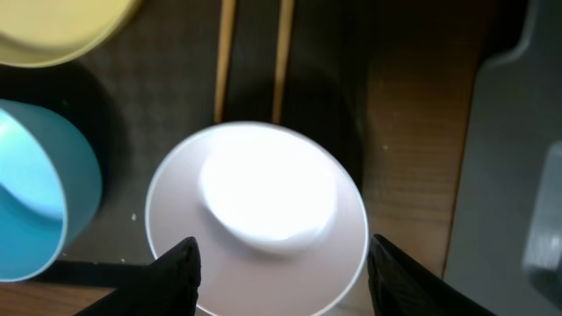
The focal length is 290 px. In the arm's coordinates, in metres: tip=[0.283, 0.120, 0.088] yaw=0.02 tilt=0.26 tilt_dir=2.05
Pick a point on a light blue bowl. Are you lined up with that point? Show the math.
Light blue bowl: pixel (41, 233)
Where the gripper would land: (295, 184)
Error right in the image: about -0.193 m
Error up in the image: about -0.046 m
Image right, in the arm's axes = (cos(yaw), sin(yaw)) = (cos(0.02), sin(0.02)) = (1.000, 0.020)
Image up, in the arm's axes = (-sin(yaw), cos(yaw)) = (-0.020, 1.000)
Move = error right * image right + error up * image up = -0.193 * (1.000, 0.020) + (-0.046) * (-0.020, 1.000) = (-0.192, -0.050) m
Target = tip + move = (0.283, 0.120) + (-0.192, -0.050) = (0.091, 0.070) m
Distance to move = sqrt((-0.192)^2 + (-0.050)^2) = 0.198 m
Lined up (within 0.02 m)? 0.198 >= 0.02, so no
